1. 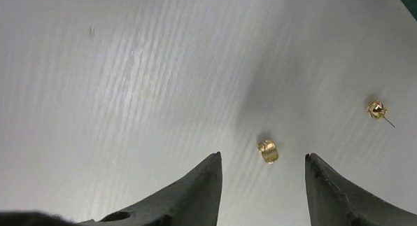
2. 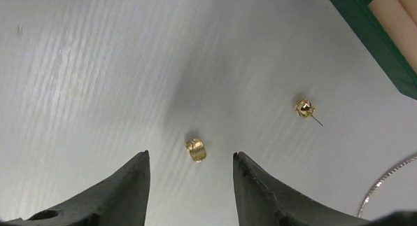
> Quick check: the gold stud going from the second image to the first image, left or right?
right
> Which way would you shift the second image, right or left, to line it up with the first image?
right
